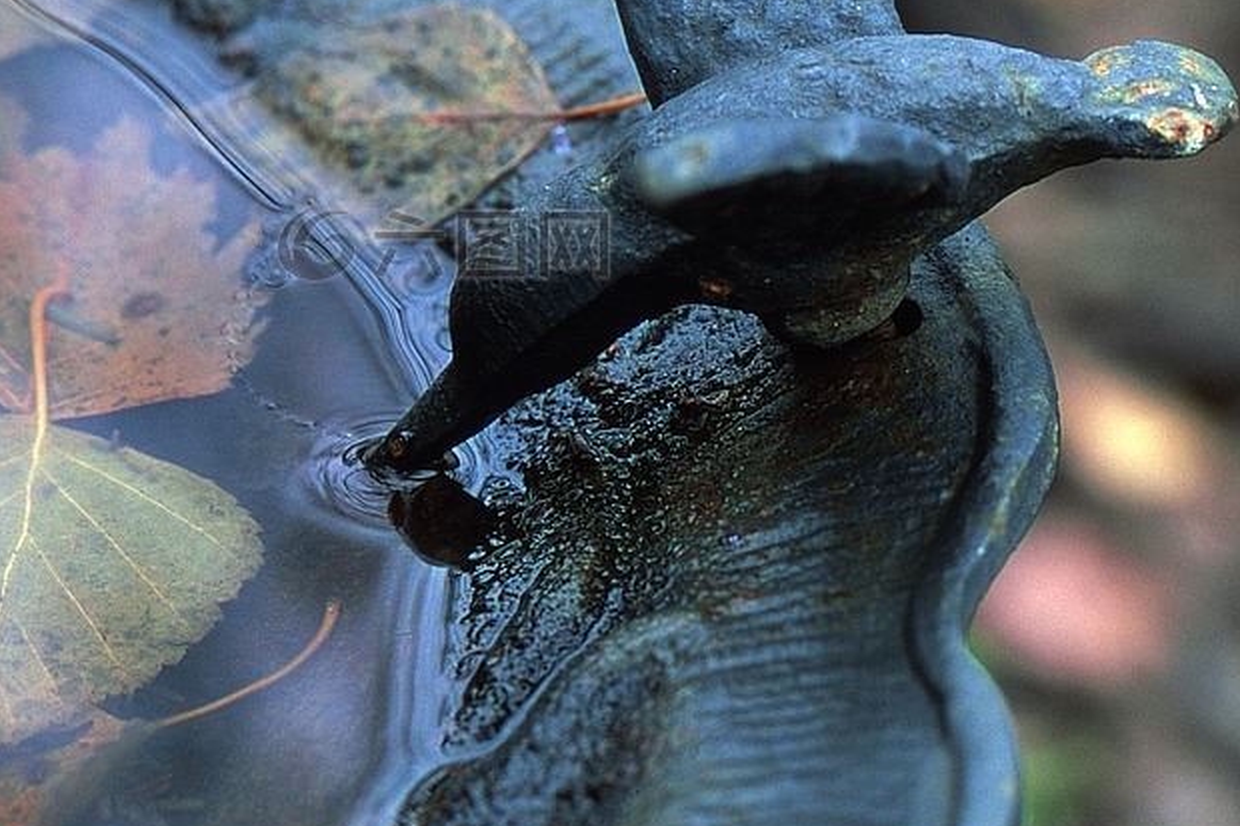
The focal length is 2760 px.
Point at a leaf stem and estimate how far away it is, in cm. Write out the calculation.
Position in the image: (263, 681)
Edge pixels: (155, 729), (337, 623)
Size in the image = √((337 − 155)² + (729 − 623)²) = 211 px
Real size ≈ 2.4 cm
Distance from the camera = focal length × real size ÷ size in the image = 2760 × 2.4 ÷ 211 = 31.4 cm
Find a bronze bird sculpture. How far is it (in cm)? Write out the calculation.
Position in the image: (765, 101)
Edge pixels: (369, 461), (1179, 47)
Size in the image = √((1179 − 369)² + (461 − 47)²) = 910 px
Real size ≈ 9.7 cm
Distance from the camera = focal length × real size ÷ size in the image = 2760 × 9.7 ÷ 910 = 29.4 cm
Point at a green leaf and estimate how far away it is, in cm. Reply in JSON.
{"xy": [7, 565], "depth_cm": 31.5}
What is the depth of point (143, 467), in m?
0.329
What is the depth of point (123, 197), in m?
0.369
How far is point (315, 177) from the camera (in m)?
0.378
